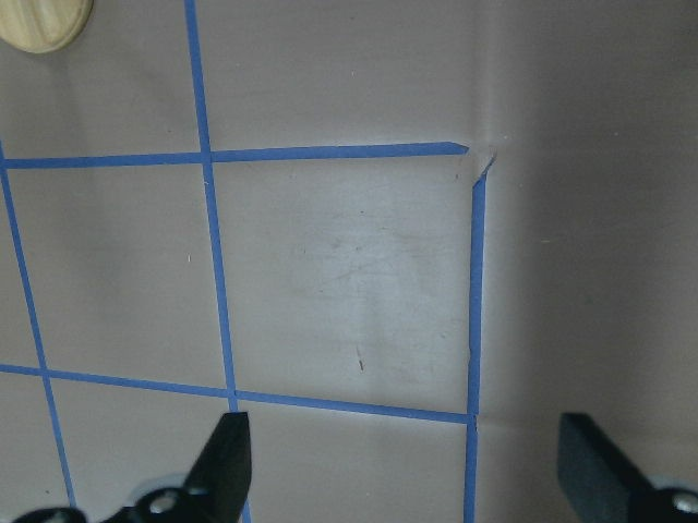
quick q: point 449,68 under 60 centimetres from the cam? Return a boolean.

true

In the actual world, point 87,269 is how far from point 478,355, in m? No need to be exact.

Point 87,269 and point 478,355 are 0.39 metres apart.

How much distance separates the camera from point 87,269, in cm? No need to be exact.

The z-distance from the camera to point 87,269 is 52 centimetres.

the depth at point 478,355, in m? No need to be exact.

The distance between the lens and point 478,355 is 0.44 metres.

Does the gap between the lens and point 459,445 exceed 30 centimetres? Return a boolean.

true

